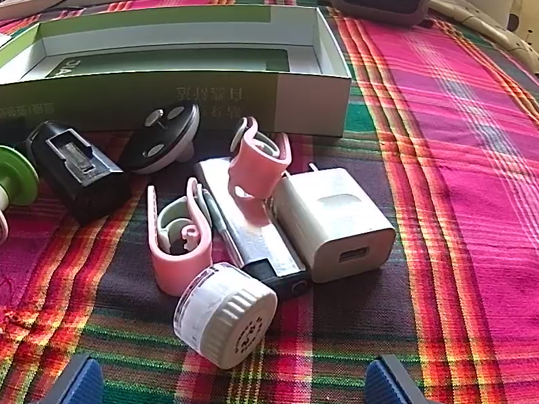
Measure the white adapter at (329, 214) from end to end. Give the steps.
Actual span ≈ 4.4 cm
Endpoints: (304, 173), (364, 271)
Span in pixels = sqrt((364 - 304)^2 + (271 - 173)^2) = 115 px
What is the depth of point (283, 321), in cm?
13.6
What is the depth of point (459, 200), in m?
0.179
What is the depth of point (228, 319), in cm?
10.9
